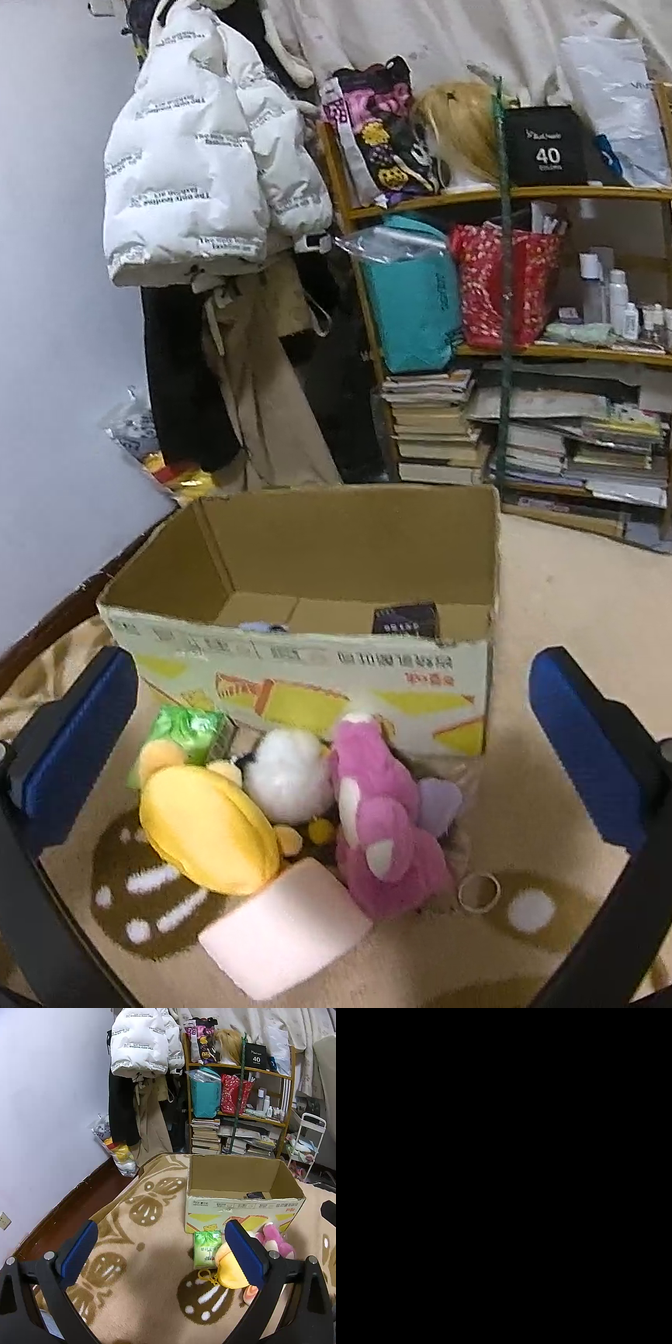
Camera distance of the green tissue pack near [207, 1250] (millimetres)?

261 mm.

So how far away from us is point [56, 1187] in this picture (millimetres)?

871 mm.

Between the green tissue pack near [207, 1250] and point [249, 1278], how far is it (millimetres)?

212 mm.

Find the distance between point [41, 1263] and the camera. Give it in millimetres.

51 mm.

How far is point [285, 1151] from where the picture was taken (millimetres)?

881 mm.

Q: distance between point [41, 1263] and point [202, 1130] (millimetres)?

1098 mm.

